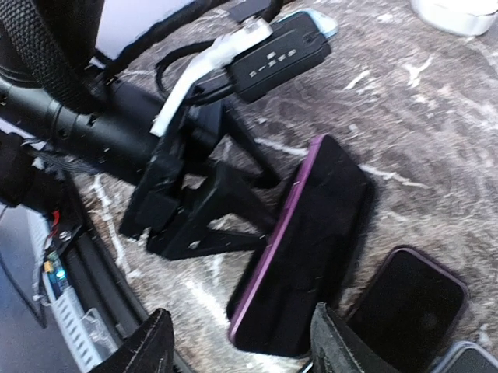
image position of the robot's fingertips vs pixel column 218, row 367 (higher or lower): higher
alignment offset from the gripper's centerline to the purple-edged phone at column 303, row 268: right 37 millimeters, down 24 millimeters
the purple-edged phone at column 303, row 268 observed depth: 155 millimeters
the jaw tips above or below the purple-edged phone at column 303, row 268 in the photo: below
